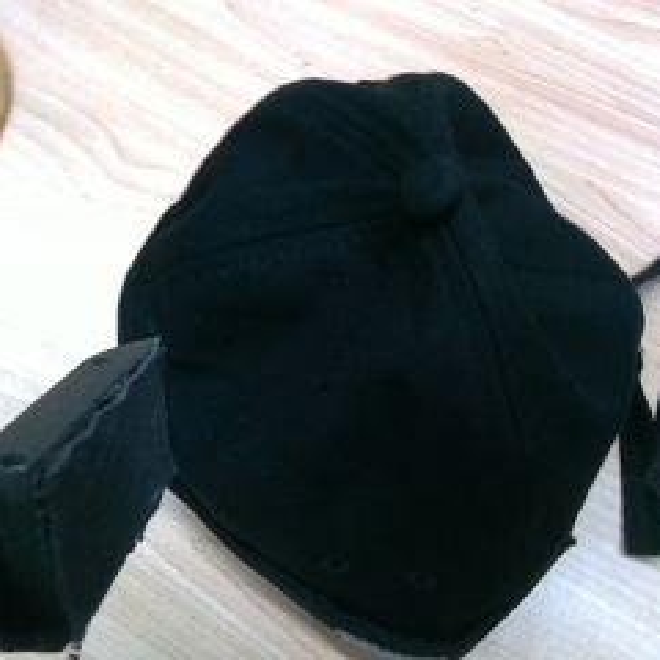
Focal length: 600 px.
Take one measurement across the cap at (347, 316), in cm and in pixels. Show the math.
True size ≈ 16.0 cm
Opposite edges: (199, 168), (571, 539)
Apparent size = √((571 - 199)² + (539 - 168)²) = 525 px
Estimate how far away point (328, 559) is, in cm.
16.4
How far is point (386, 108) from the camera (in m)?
0.16
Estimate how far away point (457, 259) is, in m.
0.14
